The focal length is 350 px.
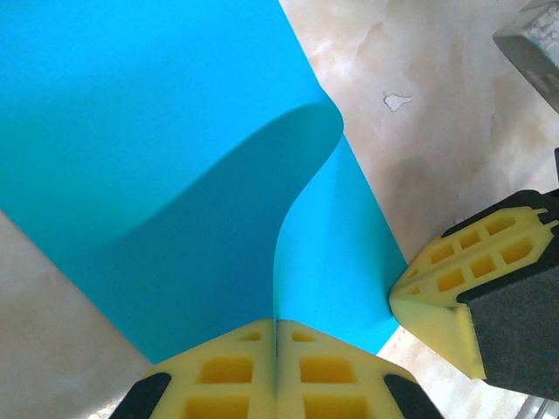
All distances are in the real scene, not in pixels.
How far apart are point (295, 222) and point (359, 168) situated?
0.117 feet

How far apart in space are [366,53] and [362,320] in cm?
10.6

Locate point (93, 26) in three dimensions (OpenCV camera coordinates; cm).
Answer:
(-4.5, -4.7, 8.5)

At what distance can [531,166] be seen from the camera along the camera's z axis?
0.203m

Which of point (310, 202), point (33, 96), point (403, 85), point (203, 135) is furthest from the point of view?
point (403, 85)

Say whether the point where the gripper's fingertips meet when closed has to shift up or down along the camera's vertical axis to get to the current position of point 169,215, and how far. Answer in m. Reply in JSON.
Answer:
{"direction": "up", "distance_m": 0.033}

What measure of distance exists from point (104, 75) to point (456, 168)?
0.154 meters

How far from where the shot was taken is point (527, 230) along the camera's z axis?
0.116 metres

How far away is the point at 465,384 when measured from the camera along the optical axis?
182mm

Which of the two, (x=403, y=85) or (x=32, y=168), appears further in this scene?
(x=403, y=85)

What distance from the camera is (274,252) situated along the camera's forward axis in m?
0.117

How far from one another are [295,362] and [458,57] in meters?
0.161

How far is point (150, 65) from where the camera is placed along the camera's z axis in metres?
0.093

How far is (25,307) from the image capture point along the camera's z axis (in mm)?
82

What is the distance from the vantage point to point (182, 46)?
96mm

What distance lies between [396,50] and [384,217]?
69 millimetres

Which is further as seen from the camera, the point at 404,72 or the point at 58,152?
the point at 404,72

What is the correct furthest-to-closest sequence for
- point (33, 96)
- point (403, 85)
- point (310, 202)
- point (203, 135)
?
1. point (403, 85)
2. point (310, 202)
3. point (203, 135)
4. point (33, 96)

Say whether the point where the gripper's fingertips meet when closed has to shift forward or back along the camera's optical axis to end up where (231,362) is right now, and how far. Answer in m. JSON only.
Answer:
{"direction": "back", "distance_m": 0.021}

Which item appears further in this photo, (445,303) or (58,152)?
(445,303)

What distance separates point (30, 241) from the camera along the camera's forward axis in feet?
0.269

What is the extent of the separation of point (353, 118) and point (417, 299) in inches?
2.85

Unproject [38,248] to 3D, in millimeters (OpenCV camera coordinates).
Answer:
(-57, 9, 83)

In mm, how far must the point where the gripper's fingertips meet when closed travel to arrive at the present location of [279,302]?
26

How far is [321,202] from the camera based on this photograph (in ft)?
0.410

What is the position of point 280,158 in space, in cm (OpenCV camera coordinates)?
(0.2, -1.8, 11.5)

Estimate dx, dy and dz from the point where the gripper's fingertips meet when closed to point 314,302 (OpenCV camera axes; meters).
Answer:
(0.014, -0.001, 0.033)
